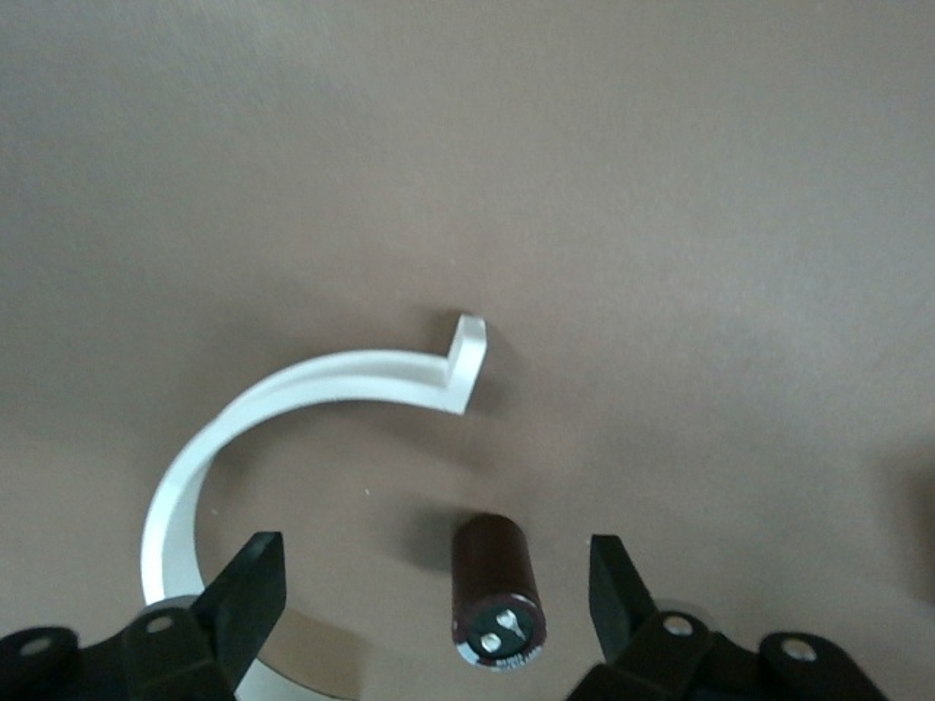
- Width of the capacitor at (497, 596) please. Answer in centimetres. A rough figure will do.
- I'd put it at 3 cm.
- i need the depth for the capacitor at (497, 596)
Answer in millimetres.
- It's roughly 176 mm from the lens.
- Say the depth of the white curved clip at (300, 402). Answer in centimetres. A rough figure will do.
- Estimated at 17 cm.
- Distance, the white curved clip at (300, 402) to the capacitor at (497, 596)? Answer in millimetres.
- Close to 86 mm.
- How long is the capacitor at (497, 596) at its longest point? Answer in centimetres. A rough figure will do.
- Probably 5 cm.
